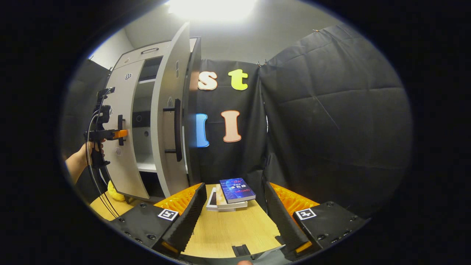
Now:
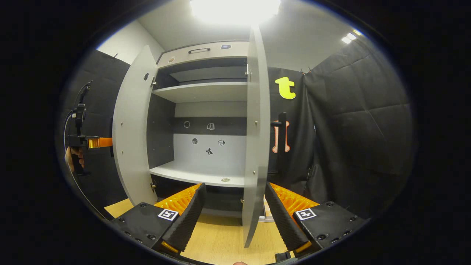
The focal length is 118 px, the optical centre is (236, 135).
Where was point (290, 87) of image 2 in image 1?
[243, 78]
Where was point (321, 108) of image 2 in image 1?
[272, 98]
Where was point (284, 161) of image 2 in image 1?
[237, 150]
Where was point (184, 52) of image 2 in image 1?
[137, 53]
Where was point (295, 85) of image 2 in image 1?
[248, 77]
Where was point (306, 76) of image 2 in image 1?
[261, 68]
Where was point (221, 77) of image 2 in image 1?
hidden
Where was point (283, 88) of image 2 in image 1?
[235, 79]
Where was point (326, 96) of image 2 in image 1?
[277, 86]
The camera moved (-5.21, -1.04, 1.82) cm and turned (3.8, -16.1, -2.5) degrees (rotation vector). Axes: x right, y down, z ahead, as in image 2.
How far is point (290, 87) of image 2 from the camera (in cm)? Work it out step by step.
Same point in image 1: (243, 78)
Lens distortion: too large to triangulate
Estimated depth ≈ 36.9 cm
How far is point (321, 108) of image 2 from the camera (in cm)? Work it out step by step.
Same point in image 1: (272, 98)
Lens distortion: too large to triangulate
Estimated depth ≈ 28.4 cm
